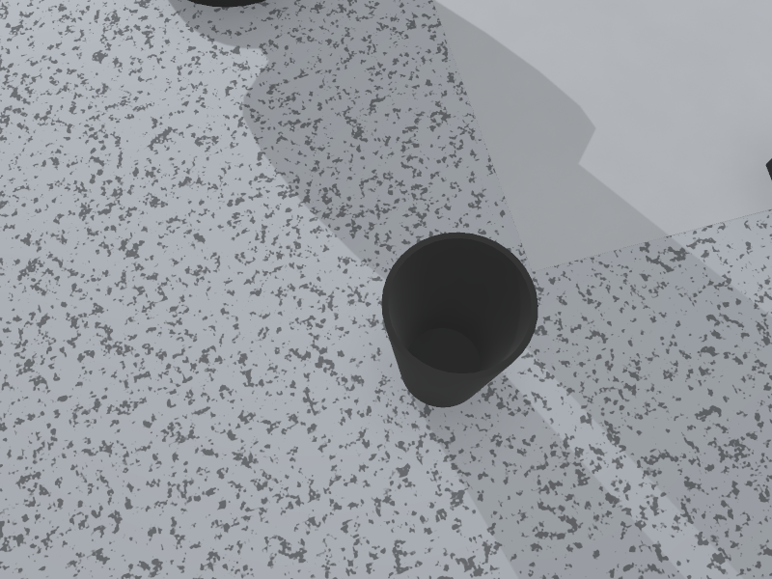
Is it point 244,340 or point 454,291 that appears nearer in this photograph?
point 454,291

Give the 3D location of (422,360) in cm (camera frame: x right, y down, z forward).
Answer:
(2.1, 4.0, 44.5)

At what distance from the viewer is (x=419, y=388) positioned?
0.40 m

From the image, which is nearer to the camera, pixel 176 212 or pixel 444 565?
pixel 444 565

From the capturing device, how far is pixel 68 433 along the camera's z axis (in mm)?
434

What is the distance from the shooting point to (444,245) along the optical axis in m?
0.36

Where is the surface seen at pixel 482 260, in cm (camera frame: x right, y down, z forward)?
(4.6, -1.4, 37.0)

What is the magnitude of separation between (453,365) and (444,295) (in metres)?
0.05

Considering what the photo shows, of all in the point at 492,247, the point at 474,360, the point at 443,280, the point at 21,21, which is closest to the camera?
the point at 492,247

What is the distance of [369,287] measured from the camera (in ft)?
1.52

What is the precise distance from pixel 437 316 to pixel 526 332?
0.10m

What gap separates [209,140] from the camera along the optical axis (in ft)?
1.63

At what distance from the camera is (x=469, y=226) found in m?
0.48

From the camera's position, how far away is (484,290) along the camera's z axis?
1.290 feet

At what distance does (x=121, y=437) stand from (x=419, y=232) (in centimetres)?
20.9

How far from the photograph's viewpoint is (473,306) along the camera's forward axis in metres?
0.41

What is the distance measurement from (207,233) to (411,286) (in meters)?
0.16
